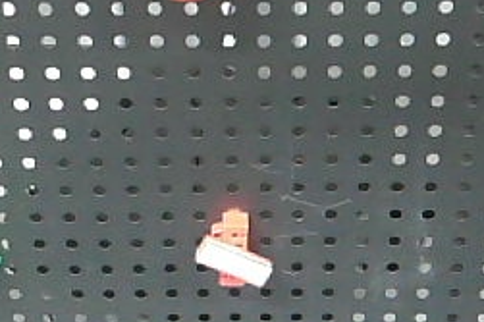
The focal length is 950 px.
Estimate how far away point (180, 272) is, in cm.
47.5
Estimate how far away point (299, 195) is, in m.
0.455
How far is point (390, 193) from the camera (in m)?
0.454
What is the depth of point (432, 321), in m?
0.487
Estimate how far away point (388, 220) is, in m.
0.462
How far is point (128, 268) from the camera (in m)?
0.473
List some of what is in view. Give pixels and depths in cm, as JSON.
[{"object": "black perforated pegboard panel", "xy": [99, 43], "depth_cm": 41.7}]
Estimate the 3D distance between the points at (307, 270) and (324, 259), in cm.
1.1
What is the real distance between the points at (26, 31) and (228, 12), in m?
0.089
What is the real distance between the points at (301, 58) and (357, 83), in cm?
2.8
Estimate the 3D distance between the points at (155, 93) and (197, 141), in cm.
3.1
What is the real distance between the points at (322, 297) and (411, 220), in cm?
6.3
